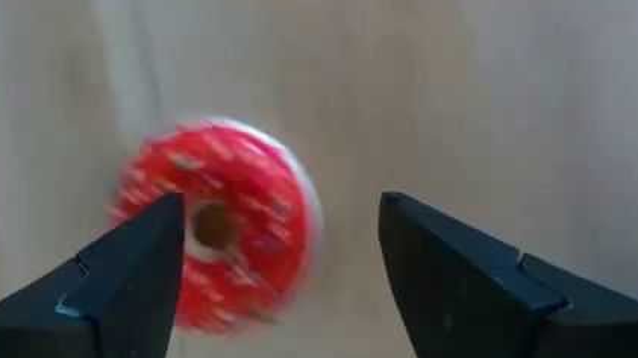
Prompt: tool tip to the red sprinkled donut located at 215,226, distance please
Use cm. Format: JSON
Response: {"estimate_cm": 1.8}

